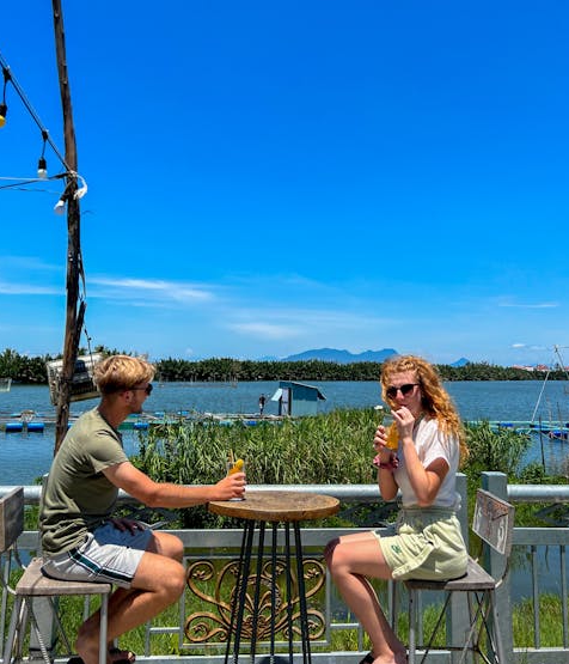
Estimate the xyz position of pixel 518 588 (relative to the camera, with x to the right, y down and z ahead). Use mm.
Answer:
(2947, 3227, 7886)

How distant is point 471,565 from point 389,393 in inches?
33.1

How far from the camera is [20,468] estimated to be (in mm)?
20355

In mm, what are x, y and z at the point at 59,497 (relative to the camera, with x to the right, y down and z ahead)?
(-923, 677, 2590)

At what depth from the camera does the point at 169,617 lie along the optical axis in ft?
19.3

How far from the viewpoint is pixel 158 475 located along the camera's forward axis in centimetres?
1039

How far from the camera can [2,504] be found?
2537 millimetres

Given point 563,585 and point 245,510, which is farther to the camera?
point 563,585

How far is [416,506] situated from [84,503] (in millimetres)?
1389

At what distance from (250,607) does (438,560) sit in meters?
1.19

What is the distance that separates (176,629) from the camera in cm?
328

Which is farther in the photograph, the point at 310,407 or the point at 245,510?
the point at 310,407

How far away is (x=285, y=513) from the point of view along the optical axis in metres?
2.48

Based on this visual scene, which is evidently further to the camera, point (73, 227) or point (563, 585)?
point (73, 227)

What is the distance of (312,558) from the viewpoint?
3.30 metres

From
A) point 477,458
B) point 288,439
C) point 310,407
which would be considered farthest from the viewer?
point 310,407

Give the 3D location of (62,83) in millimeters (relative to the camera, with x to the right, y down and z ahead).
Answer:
(-3368, -3775, 9468)

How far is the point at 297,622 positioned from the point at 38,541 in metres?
1.42

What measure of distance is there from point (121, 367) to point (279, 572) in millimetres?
1815

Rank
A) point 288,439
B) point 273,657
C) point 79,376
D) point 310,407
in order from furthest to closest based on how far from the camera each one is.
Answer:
point 310,407
point 288,439
point 79,376
point 273,657

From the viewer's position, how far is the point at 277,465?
35.1 feet

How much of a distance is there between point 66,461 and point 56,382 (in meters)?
6.53

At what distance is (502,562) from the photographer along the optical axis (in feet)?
10.7
